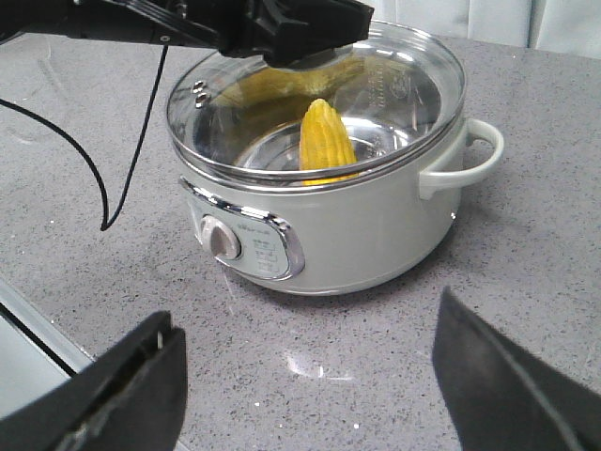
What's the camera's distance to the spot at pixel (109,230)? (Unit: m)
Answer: 0.508m
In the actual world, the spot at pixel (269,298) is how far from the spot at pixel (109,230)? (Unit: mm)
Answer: 215mm
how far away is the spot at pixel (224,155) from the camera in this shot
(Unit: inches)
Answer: 17.3in
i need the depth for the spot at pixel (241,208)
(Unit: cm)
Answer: 32.5cm
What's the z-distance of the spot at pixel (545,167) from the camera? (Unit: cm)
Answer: 47.3cm
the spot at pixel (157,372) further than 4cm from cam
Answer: yes
